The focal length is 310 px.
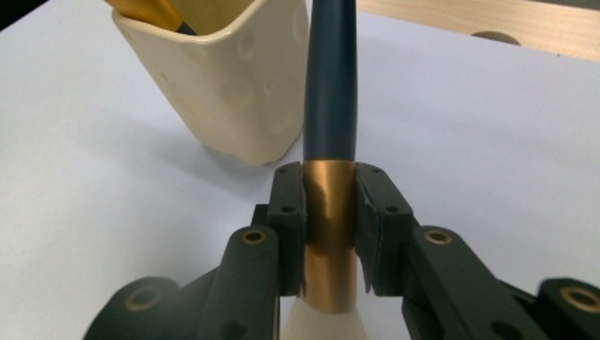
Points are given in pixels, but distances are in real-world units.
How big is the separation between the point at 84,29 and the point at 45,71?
75mm

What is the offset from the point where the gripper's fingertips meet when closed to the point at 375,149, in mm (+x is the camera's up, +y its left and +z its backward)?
(21, -45, -106)

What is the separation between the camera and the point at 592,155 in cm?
19.1

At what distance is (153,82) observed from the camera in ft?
0.964

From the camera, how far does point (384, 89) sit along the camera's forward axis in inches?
9.70

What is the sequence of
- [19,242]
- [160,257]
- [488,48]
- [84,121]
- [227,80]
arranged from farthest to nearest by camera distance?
[84,121], [488,48], [19,242], [160,257], [227,80]

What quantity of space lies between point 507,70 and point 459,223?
141 millimetres

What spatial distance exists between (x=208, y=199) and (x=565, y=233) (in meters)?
0.217

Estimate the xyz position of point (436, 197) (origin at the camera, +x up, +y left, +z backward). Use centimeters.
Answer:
(-1.8, -8.6, -19.2)

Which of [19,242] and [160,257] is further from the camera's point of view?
[19,242]

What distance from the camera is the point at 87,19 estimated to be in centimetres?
37.9

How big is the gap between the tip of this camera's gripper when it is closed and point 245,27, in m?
0.080

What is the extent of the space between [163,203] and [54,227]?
0.083 metres

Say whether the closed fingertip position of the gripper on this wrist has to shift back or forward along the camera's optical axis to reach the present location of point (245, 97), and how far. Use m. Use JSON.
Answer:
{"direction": "forward", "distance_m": 0.048}

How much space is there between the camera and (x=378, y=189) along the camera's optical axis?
2.91 inches

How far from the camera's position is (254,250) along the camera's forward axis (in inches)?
2.49

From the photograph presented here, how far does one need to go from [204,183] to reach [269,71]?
0.335 feet

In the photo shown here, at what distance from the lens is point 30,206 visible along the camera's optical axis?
235mm

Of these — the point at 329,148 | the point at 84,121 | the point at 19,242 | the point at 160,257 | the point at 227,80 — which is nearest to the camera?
the point at 329,148

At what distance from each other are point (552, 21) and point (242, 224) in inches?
13.43

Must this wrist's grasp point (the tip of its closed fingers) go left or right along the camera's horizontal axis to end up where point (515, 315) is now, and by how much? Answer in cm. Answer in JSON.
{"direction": "right", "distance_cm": 2.4}

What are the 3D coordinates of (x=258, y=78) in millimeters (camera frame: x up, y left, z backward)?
(46, 21, -157)

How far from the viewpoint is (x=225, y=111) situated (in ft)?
0.548

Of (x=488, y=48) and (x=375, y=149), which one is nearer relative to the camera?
(x=375, y=149)

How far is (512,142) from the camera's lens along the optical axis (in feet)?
0.671

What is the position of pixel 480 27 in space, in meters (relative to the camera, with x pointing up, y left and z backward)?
(0.140, -0.178, -0.301)
